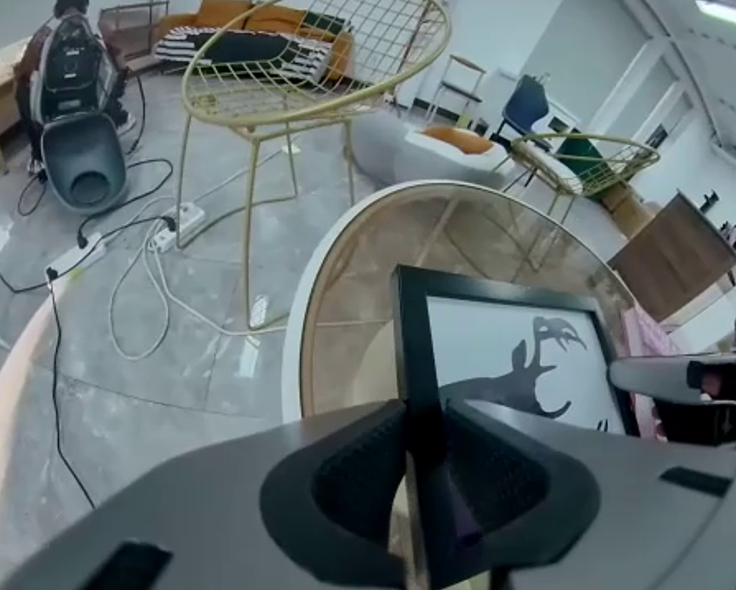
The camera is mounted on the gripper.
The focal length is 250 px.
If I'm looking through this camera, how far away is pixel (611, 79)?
153.8 centimetres

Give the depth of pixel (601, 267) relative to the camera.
35.9 centimetres

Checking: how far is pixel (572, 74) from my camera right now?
167.2 centimetres

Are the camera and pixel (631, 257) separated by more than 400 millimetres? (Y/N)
Y

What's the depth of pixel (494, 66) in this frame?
179.5 centimetres

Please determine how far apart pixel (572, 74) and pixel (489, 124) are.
131.3 centimetres

